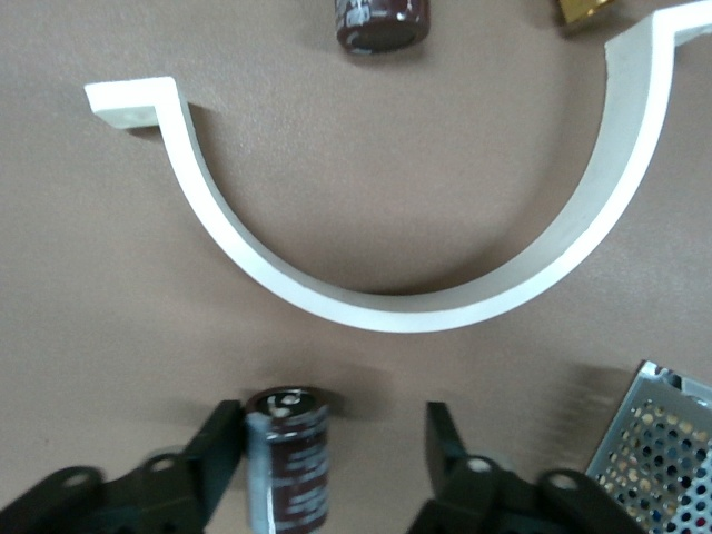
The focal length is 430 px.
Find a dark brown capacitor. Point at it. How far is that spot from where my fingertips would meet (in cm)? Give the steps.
Where the fingertips would meet: at (332, 434), depth ≈ 16.4 cm
Dark brown capacitor: at (287, 456), depth ≈ 13.9 cm
Ahead = object depth − fingertip depth = 13.9 − 16.4 = -2.5 cm
Right of the fingertips ≈ -1.3 cm
Down from the fingertips ≈ -0.2 cm
Distance = √(ahead² + right² + down²) = √((-2.5)² + (-1.3)² + (-0.2)²) = 2.8 cm
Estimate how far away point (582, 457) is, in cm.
18.2
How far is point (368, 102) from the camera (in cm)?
15.3
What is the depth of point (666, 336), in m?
0.18
